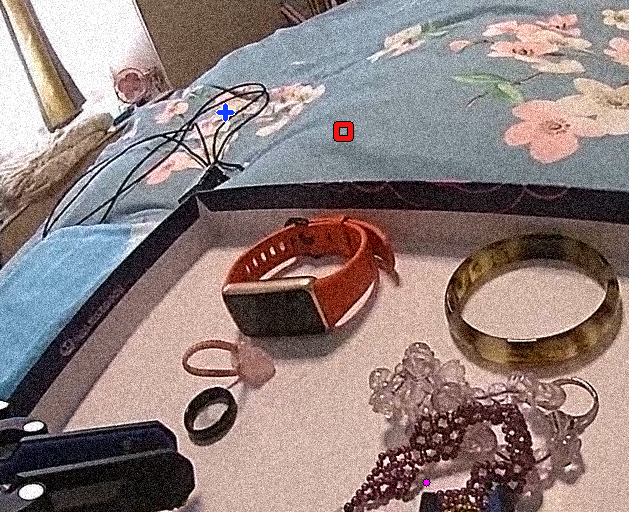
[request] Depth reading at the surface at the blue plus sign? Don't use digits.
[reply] Nine hundred seventy-four millimetres.
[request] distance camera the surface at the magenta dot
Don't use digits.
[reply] One hundred forty millimetres.
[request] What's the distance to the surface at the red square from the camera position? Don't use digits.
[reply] Five hundred twelve millimetres.
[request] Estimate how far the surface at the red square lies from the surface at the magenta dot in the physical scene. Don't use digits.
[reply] Four hundred fourteen millimetres.
